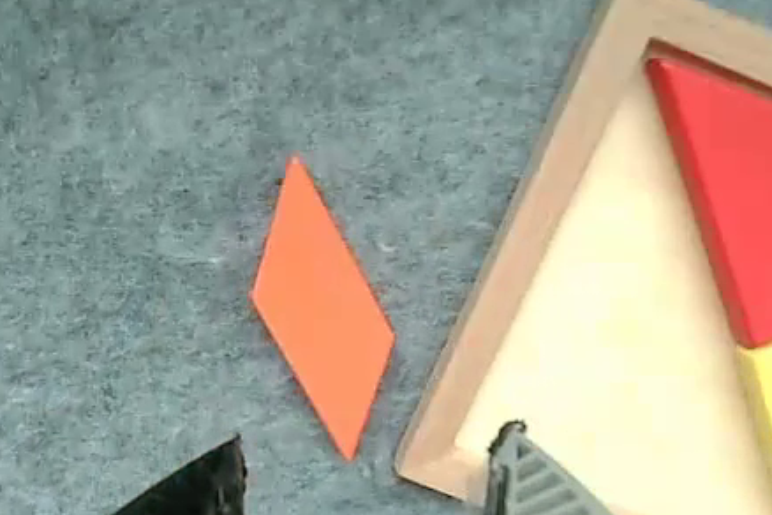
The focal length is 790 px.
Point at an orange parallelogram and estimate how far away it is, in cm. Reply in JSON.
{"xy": [321, 311], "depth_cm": 18.4}
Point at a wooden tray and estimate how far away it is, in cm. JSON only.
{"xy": [513, 261], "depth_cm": 17.9}
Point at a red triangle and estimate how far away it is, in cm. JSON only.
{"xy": [762, 189], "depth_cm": 17.0}
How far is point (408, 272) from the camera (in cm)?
19.0
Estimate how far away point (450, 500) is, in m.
0.21
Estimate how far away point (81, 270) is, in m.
0.19
